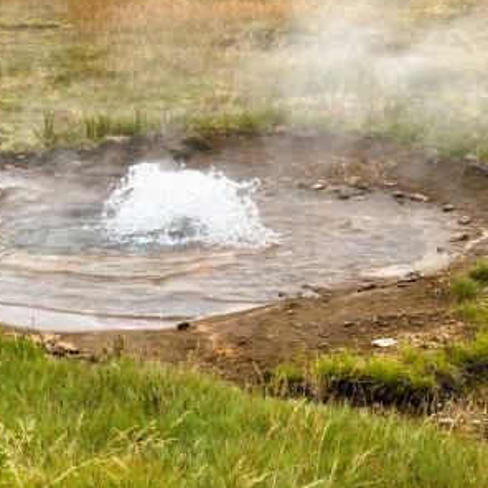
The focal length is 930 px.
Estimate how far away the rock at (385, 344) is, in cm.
669.1
